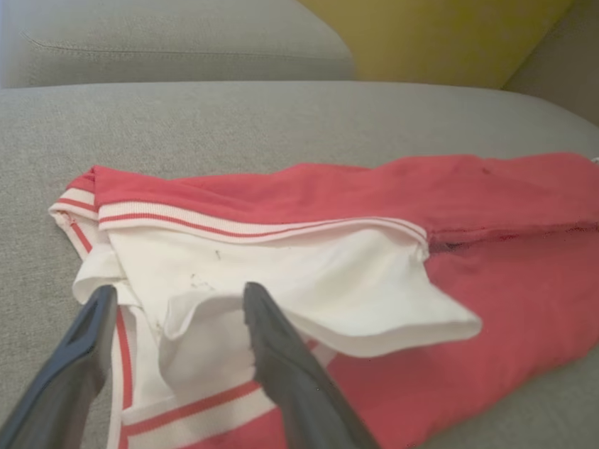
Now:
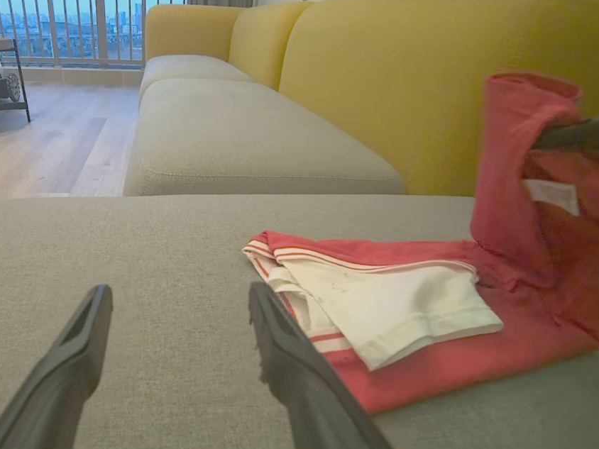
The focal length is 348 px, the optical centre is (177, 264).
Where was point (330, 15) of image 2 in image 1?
out of view
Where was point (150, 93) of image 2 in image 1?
out of view
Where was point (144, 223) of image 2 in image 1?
[51, 147]
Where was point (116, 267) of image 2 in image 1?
[18, 250]
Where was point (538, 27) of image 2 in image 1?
out of view
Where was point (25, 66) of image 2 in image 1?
out of view
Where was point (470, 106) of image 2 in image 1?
out of view
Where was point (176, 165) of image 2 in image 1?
[77, 33]
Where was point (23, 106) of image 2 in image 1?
out of view
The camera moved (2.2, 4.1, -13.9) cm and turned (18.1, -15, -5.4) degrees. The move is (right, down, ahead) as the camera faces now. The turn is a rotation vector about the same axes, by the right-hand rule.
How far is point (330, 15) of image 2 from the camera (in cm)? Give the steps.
In image 1: out of view, so can't triangulate
Estimated depth ≈ 110.3 cm
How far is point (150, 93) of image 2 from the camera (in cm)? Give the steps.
In image 1: out of view, so can't triangulate
Estimated depth ≈ 126.8 cm
